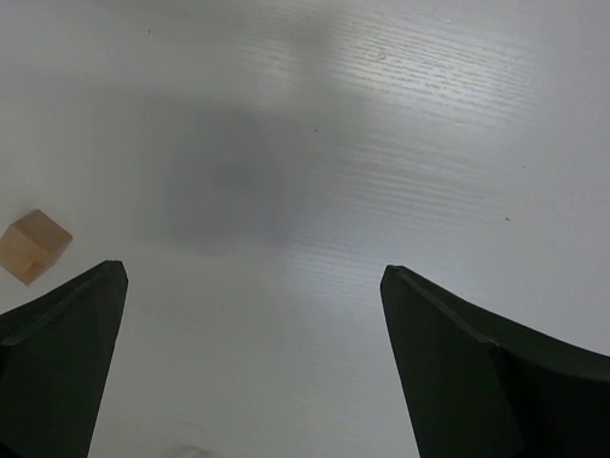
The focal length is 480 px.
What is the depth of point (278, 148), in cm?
27.9
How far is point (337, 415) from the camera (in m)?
0.33
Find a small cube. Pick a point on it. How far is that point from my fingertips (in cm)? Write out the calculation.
Where the fingertips would meet: at (249, 275), depth ≈ 14.9 cm
Small cube: at (34, 242), depth ≈ 28.5 cm
Ahead = object depth - fingertip depth = 28.5 - 14.9 = 13.6 cm
Right of the fingertips ≈ -13.3 cm
Down from the fingertips ≈ 0.0 cm
Distance = √(ahead² + right² + down²) = √(13.6² + (-13.3)² + 0.0²) = 19.0 cm
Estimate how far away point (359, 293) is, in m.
0.30
